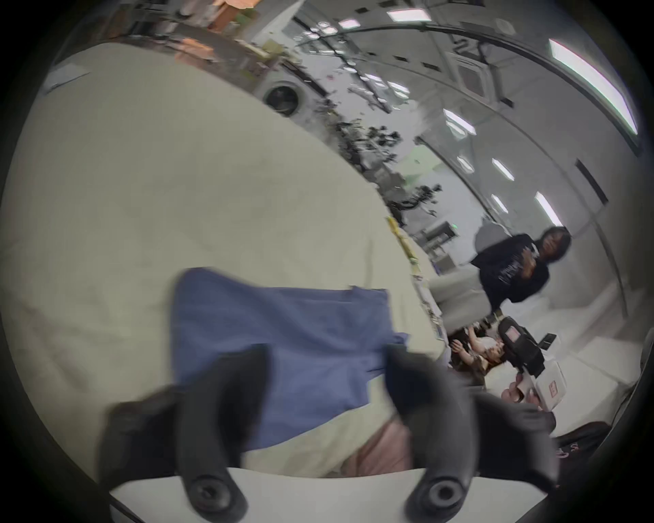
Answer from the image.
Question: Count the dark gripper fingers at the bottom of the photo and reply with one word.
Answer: Two

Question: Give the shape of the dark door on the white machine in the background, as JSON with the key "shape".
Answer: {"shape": "round"}

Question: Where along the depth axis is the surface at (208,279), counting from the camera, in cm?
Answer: 17.6

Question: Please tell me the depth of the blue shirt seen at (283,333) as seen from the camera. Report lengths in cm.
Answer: 21.9

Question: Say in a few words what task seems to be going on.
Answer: Folding or flattening blue fabric

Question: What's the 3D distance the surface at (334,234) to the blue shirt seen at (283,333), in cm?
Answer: 28.9

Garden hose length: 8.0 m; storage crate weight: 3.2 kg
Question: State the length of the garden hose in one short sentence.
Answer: The garden hose is 8.0 m long.

